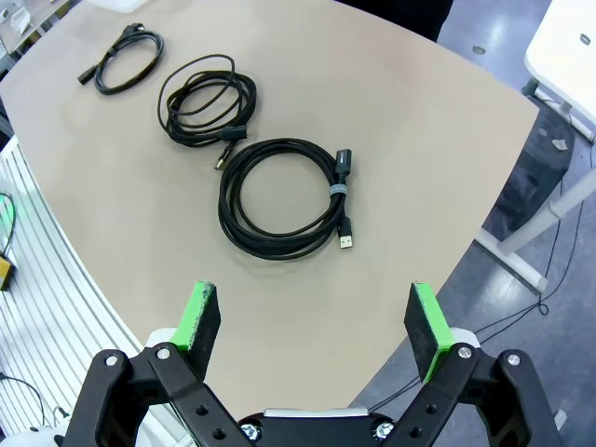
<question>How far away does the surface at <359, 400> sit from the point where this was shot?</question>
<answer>1.082m.</answer>
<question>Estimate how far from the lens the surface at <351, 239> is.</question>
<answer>0.354m.</answer>
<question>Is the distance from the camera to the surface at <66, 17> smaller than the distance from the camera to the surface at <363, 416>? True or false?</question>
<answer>False.</answer>
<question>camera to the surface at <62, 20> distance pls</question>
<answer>0.697m.</answer>
